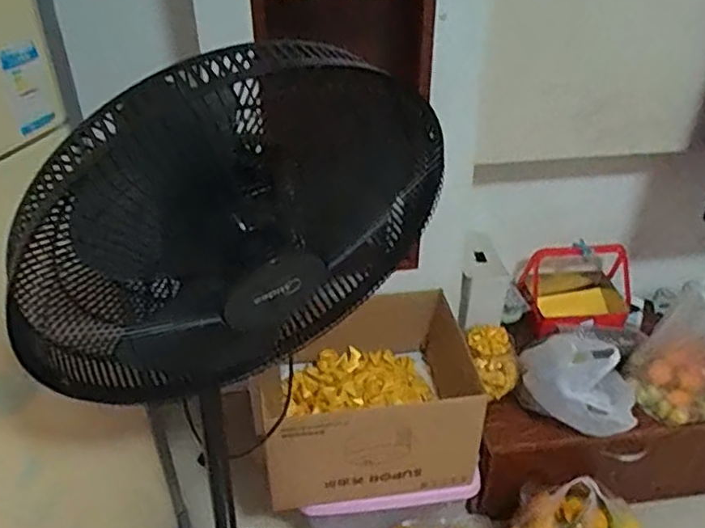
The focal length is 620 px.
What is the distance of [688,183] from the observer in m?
1.439

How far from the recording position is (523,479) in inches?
52.81

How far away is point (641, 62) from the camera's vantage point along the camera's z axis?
50.36 inches

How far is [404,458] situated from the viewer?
1.174 meters

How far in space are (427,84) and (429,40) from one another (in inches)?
3.23

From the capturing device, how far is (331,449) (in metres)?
1.119

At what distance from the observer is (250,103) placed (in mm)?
540

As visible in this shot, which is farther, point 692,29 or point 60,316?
point 692,29

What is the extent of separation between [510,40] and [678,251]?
778 millimetres

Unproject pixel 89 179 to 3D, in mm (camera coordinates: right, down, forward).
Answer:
(-195, -62, 462)

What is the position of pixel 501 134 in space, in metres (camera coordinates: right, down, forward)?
(0.309, -0.268, 1.295)

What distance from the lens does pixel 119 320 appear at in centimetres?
60.1

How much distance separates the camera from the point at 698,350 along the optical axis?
4.322ft

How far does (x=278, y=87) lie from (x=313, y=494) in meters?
0.888

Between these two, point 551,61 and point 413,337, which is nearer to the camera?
point 551,61

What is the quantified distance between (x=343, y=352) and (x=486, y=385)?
1.047 ft

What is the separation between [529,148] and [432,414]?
601 millimetres

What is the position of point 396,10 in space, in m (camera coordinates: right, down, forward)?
(0.074, -0.432, 1.062)

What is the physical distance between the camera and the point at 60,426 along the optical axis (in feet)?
3.065

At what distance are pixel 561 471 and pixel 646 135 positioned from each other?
75.3 centimetres

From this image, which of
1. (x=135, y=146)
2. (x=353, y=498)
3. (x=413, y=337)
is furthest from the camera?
(x=413, y=337)

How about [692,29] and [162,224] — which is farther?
[692,29]

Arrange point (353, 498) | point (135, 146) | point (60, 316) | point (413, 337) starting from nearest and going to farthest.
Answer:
point (135, 146) < point (60, 316) < point (353, 498) < point (413, 337)
